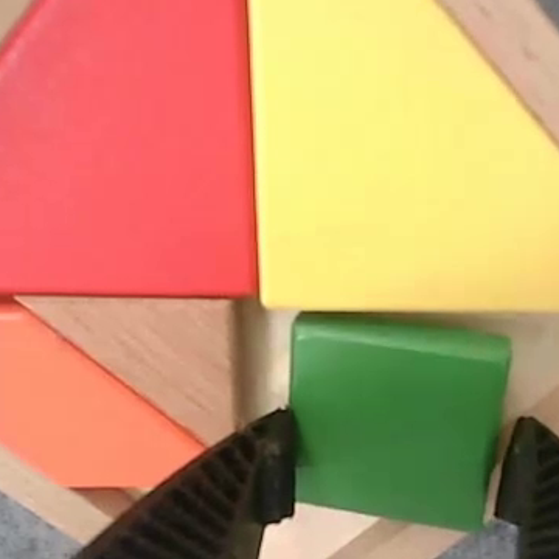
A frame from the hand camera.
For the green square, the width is 36 mm.
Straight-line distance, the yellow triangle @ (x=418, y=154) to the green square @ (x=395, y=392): 39 mm.
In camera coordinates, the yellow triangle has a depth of 108 mm.
